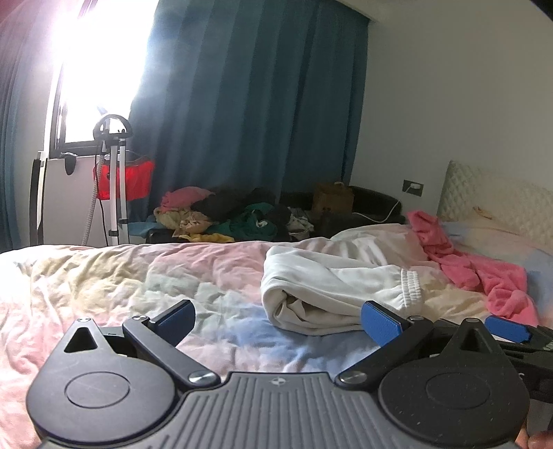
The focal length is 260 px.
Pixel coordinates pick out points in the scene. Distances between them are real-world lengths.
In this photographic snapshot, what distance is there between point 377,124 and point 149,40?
1864 millimetres

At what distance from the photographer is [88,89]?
1.218 m

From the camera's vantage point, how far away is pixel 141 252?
0.648 meters

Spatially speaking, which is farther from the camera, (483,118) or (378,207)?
(378,207)

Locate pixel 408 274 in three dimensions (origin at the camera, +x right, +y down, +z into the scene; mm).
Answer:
(281, 74, 508)

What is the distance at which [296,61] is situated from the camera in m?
1.650

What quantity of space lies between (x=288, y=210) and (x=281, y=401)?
5.188 ft

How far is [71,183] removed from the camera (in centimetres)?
131.5

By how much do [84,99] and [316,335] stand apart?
6.634 ft

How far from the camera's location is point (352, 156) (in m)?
2.159

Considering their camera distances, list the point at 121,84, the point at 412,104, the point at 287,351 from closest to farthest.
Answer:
the point at 287,351 < the point at 121,84 < the point at 412,104

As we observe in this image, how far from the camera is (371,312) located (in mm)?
121

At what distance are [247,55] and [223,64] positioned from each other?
19.1 centimetres

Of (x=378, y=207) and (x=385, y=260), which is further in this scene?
(x=378, y=207)

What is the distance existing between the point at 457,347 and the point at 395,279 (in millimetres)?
493

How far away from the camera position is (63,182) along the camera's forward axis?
1.285 meters

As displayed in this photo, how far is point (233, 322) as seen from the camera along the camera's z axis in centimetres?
48.6

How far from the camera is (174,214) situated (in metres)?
1.408

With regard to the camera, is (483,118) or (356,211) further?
(356,211)

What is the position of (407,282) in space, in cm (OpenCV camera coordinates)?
(26.9, 8.8, 48.9)

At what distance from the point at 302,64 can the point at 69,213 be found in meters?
2.070

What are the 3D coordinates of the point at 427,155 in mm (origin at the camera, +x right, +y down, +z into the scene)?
(1020, -581, 1497)

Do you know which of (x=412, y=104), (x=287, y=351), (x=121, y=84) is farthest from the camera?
(x=412, y=104)
